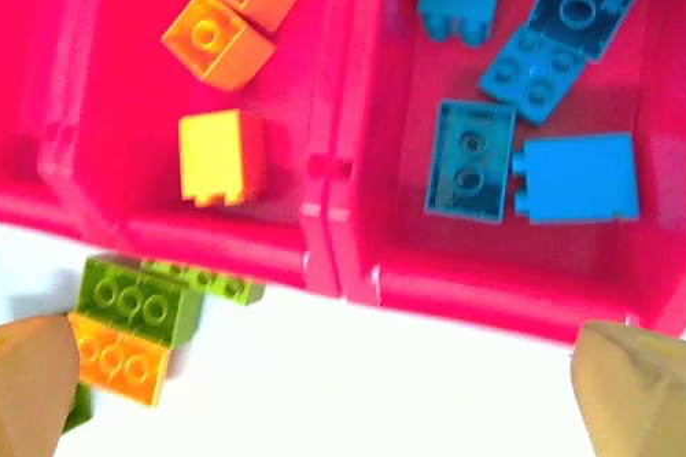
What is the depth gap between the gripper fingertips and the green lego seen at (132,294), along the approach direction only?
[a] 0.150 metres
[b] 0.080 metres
[a]
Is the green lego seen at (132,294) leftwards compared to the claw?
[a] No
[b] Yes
[b]
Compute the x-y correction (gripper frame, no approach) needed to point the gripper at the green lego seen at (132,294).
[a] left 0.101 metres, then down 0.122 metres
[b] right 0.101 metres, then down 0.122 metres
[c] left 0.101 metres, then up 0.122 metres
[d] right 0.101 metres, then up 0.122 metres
[a]
